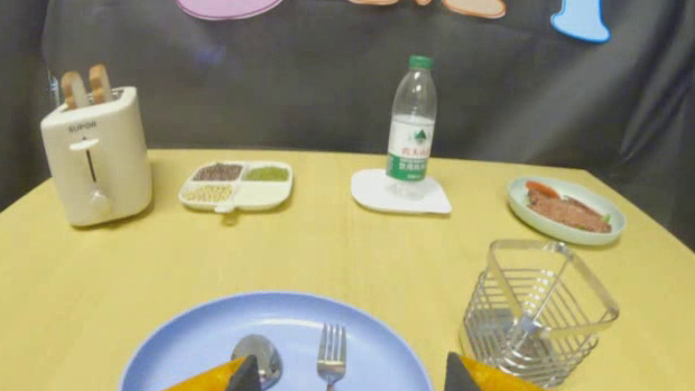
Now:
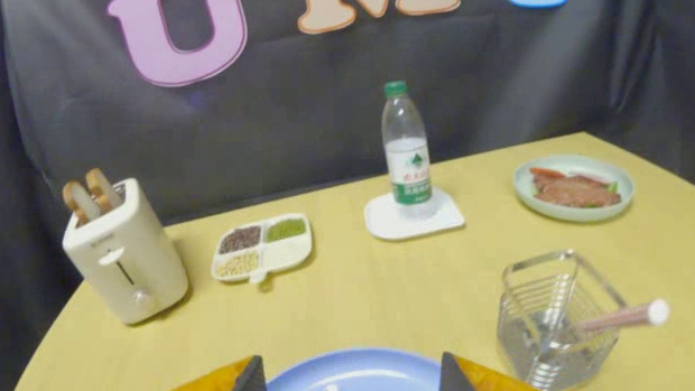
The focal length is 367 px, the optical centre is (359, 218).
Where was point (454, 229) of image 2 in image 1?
[438, 215]
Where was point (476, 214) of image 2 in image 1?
[464, 209]
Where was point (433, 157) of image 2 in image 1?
[434, 145]
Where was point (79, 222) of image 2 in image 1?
[66, 108]
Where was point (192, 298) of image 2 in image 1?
[150, 215]
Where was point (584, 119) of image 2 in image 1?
[589, 158]
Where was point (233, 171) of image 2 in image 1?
[232, 115]
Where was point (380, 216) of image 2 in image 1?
[366, 186]
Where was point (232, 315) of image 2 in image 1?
[186, 239]
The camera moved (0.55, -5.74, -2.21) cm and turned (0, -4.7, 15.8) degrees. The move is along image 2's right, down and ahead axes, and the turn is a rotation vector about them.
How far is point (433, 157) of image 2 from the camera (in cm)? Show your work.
In image 1: (434, 145)
Lens distortion: too large to triangulate
Estimated depth ≈ 78.1 cm
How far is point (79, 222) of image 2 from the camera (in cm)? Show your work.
In image 1: (66, 108)
Lens distortion: too large to triangulate
Estimated depth ≈ 41.7 cm
